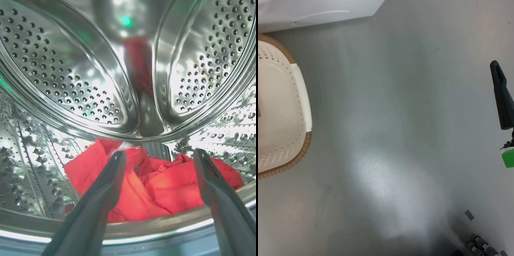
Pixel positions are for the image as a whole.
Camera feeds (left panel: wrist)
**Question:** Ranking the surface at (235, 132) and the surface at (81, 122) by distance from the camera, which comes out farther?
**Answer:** surface at (81, 122)

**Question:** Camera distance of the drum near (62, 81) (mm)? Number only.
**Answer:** 365

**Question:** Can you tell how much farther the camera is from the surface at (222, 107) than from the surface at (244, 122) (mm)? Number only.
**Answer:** 56

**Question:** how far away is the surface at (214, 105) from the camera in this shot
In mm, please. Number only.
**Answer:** 346

